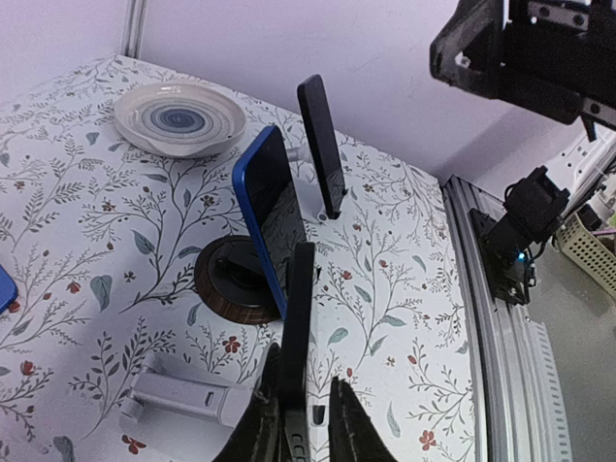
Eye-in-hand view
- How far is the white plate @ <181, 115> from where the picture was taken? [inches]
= 16.6
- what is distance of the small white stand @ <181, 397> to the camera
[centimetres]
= 15.7
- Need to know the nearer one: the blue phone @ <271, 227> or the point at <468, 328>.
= blue phone @ <271, 227>
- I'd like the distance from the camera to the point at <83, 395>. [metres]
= 0.169
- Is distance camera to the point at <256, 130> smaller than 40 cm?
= No
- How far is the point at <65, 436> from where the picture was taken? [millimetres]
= 145
